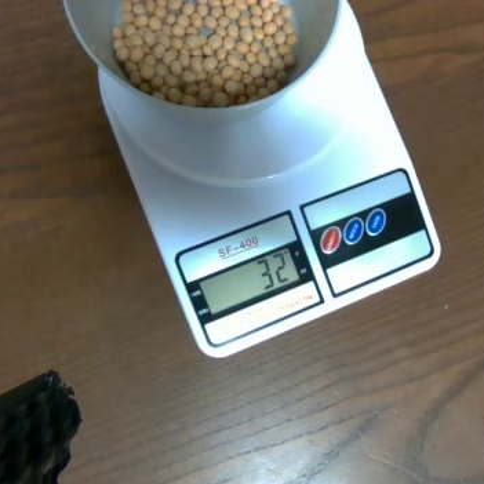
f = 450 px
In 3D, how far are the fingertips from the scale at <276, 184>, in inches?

6.6

